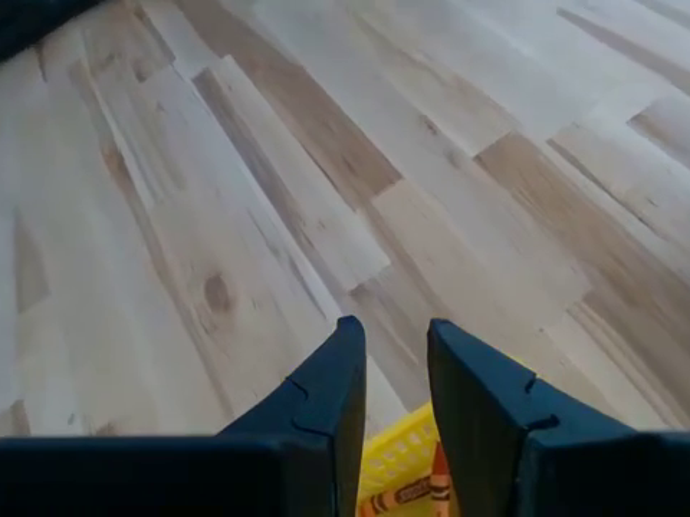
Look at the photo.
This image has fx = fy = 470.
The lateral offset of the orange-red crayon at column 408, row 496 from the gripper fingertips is 0.015 meters right.
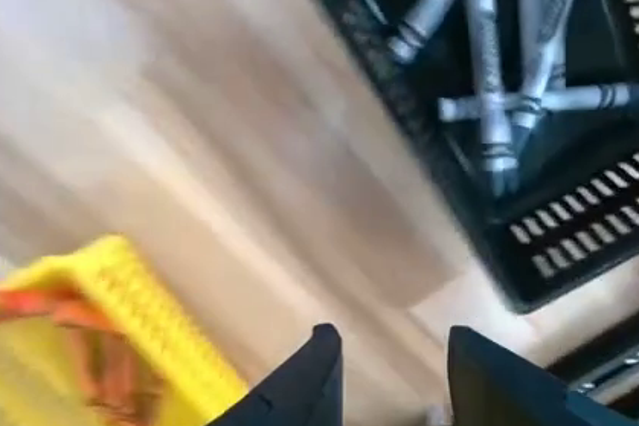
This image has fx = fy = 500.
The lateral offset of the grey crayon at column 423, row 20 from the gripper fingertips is 0.014 meters right.
